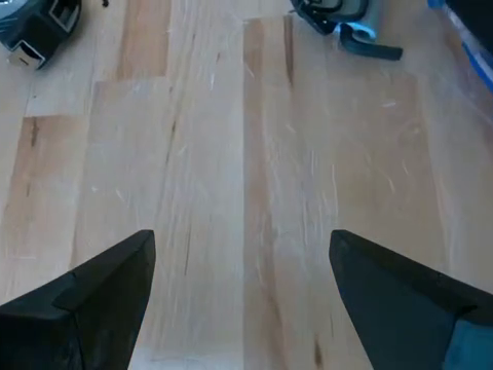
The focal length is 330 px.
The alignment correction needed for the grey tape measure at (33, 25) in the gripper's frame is 4.3 inches left and 3.0 inches up.
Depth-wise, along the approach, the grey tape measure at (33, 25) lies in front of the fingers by 4.0 inches.
